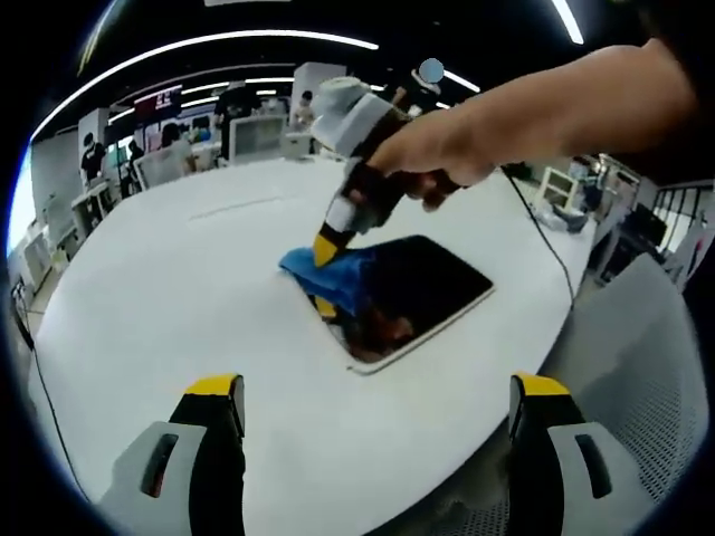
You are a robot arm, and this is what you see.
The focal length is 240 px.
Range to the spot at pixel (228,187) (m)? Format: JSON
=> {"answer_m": 0.596}
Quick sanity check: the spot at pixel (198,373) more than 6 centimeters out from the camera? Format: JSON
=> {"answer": true}
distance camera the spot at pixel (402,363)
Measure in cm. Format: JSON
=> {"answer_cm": 20.2}
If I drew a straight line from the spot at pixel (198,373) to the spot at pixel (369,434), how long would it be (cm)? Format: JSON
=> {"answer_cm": 15.8}
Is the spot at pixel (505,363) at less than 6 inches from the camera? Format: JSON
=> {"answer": false}
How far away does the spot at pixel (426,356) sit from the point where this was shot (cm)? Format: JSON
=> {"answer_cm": 21.0}
